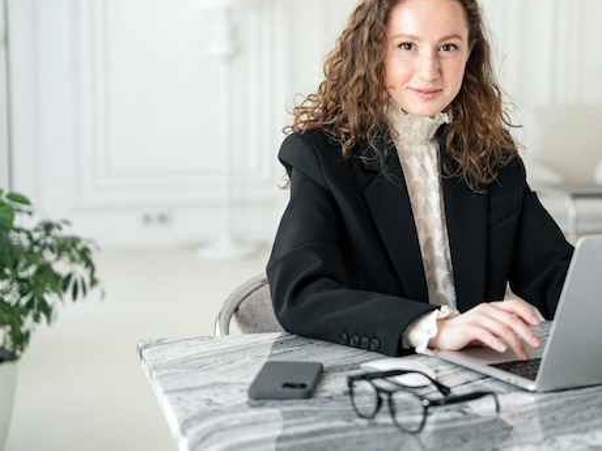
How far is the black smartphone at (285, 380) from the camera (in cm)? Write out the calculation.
Opposite edges: (252, 381), (320, 381)
Actual size across the view ≈ 8.2 cm
Size in pixels = 320 - 252 = 68 px
Focal length ≈ 1020 px
Distance from the camera = focal length × actual size / size in pixels = 1020 × 8.2 / 68 = 123.0 cm
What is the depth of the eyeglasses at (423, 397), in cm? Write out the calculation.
Opposite edges: (355, 373), (496, 413)
Actual size across the view ≈ 17.4 cm
Size in pixels = √((496 - 355)² + (413 - 373)²) = 147 px
Distance from the camera = focal length × actual size / size in pixels = 1020 × 17.4 / 147 = 120.7 cm
